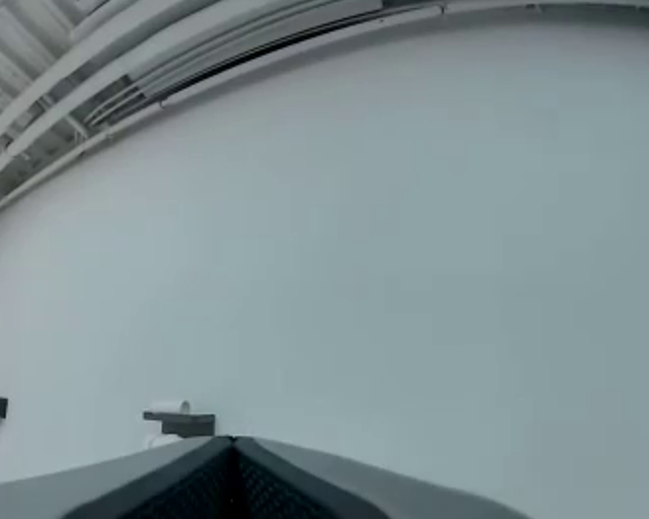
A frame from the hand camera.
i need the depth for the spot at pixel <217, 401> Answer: 674 millimeters
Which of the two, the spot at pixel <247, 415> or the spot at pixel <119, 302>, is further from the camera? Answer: the spot at pixel <119, 302>
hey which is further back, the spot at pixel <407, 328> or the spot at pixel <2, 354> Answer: the spot at pixel <2, 354>
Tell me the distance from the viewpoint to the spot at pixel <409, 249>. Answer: 784 millimeters
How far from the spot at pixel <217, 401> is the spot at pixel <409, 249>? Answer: 627 millimeters
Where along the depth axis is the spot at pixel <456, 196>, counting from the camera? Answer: 832 millimeters
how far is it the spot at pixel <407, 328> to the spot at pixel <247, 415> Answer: 434 millimeters
